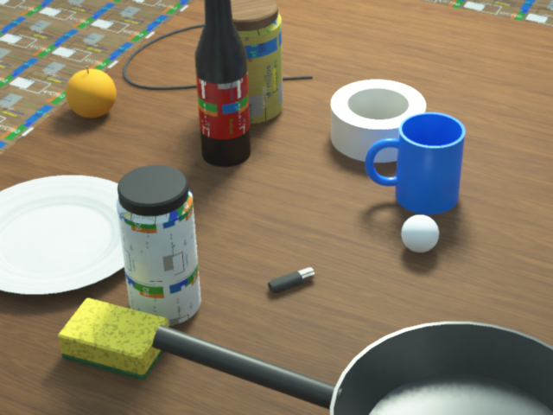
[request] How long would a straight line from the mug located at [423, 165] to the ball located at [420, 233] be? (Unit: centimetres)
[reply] approx. 8.5 cm
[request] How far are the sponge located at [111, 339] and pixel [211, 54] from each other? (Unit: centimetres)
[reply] approx. 36.5 cm
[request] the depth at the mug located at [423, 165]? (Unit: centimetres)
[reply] approx. 117.2 cm
